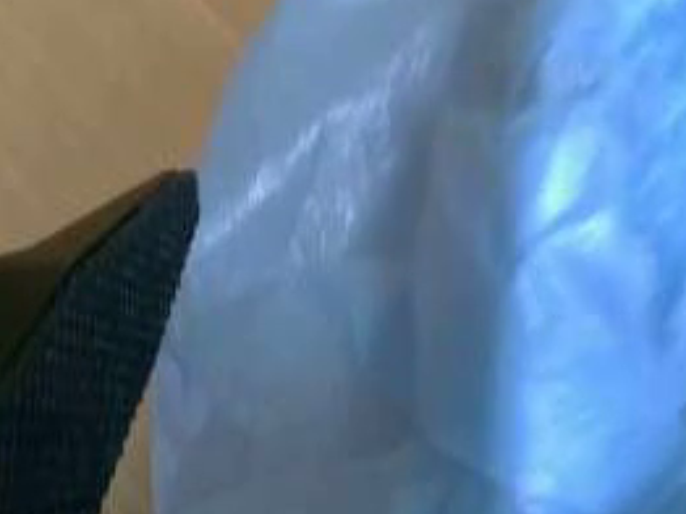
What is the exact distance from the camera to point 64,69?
35.9 cm

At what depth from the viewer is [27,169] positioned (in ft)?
1.16

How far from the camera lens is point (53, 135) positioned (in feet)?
1.16

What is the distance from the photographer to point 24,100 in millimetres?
358

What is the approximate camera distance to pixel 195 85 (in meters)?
0.35

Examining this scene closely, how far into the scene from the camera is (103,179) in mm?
349

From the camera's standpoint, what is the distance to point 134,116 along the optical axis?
35.4 cm

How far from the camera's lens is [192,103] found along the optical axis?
35.3 cm
